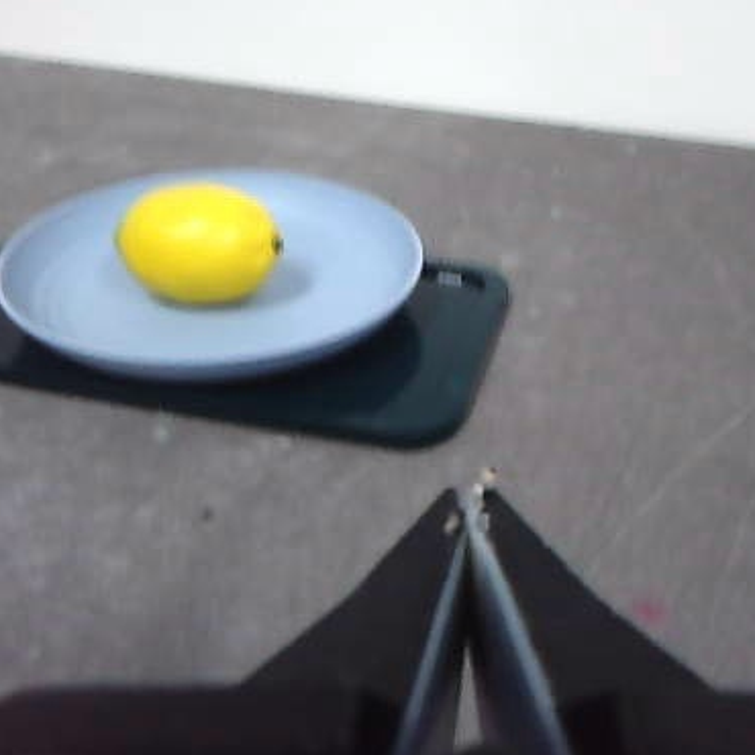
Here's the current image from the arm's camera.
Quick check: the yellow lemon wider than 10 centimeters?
no
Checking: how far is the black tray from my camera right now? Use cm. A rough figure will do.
roughly 41 centimeters
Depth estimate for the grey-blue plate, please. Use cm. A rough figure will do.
roughly 47 centimeters
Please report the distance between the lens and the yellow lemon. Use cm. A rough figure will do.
roughly 41 centimeters
